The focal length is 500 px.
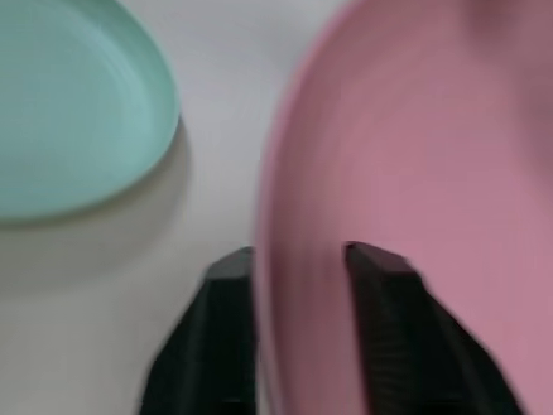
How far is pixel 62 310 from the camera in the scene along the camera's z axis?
182mm

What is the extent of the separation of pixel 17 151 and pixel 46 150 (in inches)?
0.50

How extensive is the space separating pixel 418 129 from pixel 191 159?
0.16 m

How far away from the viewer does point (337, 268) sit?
0.10 meters

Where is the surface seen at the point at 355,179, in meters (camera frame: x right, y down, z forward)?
(0.018, -0.006, 0.116)

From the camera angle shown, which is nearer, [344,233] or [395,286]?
[395,286]

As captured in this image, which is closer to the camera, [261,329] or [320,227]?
[261,329]

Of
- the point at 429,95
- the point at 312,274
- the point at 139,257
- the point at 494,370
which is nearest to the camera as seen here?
the point at 494,370

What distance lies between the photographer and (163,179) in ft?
0.80

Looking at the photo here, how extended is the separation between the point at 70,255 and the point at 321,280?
0.443 feet

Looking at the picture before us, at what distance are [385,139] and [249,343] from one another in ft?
0.24

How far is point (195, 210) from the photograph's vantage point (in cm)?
24.3

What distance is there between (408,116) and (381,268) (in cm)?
5.7

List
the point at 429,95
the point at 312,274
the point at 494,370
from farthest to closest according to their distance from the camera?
the point at 429,95
the point at 312,274
the point at 494,370

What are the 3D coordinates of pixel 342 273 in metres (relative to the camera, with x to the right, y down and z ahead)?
(0.014, 0.014, 0.105)

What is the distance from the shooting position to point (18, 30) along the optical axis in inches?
10.10

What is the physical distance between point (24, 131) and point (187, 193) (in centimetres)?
8.0

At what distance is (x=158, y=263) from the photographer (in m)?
0.22

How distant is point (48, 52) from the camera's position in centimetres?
25.9

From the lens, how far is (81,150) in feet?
0.76

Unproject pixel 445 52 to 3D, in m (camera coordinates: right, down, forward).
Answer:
(0.044, -0.040, 0.132)

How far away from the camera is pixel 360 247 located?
0.289 ft

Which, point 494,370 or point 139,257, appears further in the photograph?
point 139,257
